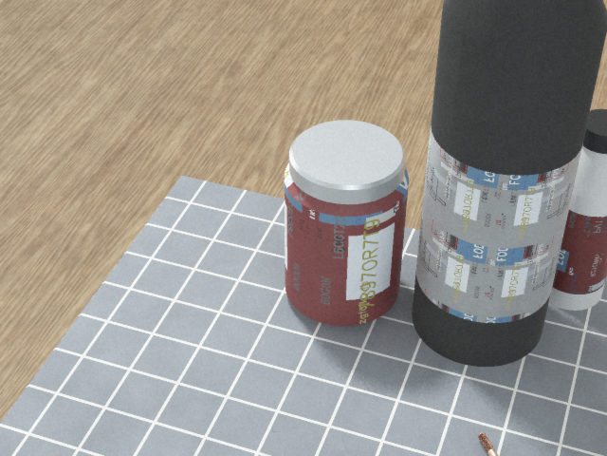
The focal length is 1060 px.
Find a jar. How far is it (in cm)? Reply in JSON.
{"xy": [344, 221], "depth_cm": 64.8}
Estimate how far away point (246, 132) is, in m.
2.031
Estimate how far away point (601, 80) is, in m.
2.180
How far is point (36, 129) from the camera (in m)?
2.034
